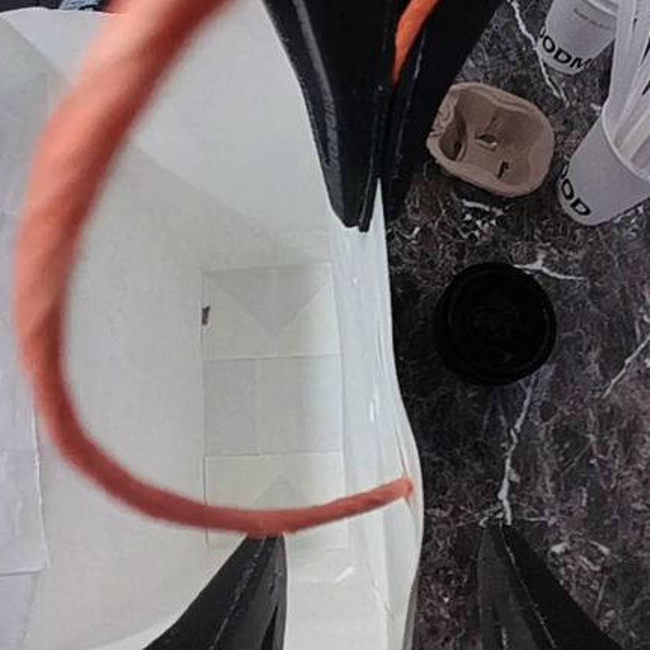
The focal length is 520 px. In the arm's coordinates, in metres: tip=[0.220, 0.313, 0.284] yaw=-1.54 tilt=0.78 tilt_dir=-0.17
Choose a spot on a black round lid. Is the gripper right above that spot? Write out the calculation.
Black round lid: at (493, 311)
Spot straight below the gripper: (308, 478)
Gap right in the picture ≈ 0.134 m
Gap up in the picture ≈ 0.122 m
Picture right, in the arm's axes = (cos(yaw), sin(yaw)) = (cos(-1.54), sin(-1.54)) = (0.031, -1.000)
Picture up, in the arm's axes = (-sin(yaw), cos(yaw)) = (1.000, 0.031)
Move = gap right × picture right + gap up × picture up = 0.134 × (0.031, -1.000) + 0.122 × (1.000, 0.031) = (0.126, -0.130) m
Target = tip + move = (0.220, 0.313) + (0.126, -0.130) = (0.346, 0.183) m
Distance to move = √(0.126² + (-0.130)²) = 0.181 m
Lined up (within 0.02 m)? 0.181 ≥ 0.02, so no
